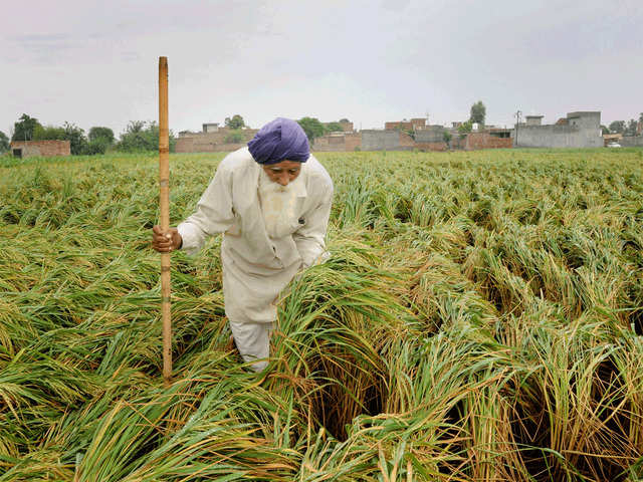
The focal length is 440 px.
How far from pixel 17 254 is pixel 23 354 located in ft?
5.38

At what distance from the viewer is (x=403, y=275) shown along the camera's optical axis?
2629 mm

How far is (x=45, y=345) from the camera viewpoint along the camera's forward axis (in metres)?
2.00

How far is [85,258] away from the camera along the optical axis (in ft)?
11.1

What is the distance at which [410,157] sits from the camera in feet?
60.9

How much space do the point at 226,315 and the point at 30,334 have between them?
97cm

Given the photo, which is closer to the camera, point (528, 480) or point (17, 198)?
point (528, 480)

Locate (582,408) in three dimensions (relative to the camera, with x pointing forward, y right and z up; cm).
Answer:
(163, 96, -62)

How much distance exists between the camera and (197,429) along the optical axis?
4.41 ft

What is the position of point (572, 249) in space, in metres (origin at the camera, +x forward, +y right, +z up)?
(3.69, 2.08, -0.07)

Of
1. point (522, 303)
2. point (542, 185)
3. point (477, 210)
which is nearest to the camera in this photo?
point (522, 303)

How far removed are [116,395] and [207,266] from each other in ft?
5.78

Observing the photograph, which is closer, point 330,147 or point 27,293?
point 27,293

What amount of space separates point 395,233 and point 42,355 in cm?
300

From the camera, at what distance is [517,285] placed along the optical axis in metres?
2.83

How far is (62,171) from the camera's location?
924cm

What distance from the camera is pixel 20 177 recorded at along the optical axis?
722cm

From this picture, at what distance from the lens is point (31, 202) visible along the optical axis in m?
5.56

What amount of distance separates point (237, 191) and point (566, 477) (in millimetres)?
1651

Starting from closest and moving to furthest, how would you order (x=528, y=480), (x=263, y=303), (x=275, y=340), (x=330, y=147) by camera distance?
(x=528, y=480), (x=275, y=340), (x=263, y=303), (x=330, y=147)

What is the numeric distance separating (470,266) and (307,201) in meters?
1.85

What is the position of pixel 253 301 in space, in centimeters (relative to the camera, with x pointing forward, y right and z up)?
(213, -32, -29)

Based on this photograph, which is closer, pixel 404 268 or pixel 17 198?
pixel 404 268
